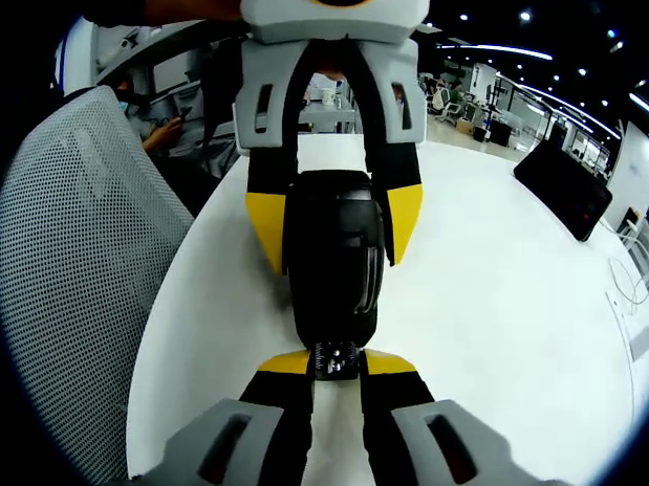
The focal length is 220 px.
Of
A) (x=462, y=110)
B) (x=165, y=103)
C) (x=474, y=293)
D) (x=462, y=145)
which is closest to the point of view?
(x=474, y=293)

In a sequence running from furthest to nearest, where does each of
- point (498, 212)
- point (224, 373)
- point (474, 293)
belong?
point (498, 212) → point (474, 293) → point (224, 373)

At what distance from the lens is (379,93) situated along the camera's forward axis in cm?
9.0

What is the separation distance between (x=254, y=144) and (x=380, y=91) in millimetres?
67

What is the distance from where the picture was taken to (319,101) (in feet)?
3.22

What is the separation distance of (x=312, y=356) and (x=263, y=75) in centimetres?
14.3

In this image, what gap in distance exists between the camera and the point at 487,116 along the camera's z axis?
314.5 cm

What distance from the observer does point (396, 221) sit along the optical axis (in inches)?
4.46

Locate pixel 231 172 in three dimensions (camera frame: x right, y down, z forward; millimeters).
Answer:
(-141, -107, 305)

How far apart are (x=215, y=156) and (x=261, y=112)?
126.9cm

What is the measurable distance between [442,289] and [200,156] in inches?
50.87

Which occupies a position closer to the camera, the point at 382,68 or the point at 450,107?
the point at 382,68

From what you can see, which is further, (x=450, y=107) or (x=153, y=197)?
(x=450, y=107)

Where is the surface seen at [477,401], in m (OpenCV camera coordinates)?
(0.097, 0.101, 0.089)

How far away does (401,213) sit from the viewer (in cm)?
11.1

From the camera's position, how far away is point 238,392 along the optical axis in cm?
10.3

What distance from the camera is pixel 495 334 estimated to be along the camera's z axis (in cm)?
12.2

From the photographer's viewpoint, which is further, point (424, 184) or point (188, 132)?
point (188, 132)

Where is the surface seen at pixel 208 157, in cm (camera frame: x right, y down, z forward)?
(-66.5, -48.8, 108.1)

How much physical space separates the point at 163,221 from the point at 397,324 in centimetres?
24.2

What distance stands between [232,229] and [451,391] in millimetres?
228

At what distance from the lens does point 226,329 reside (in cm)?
13.4

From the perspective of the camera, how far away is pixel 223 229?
0.683 feet
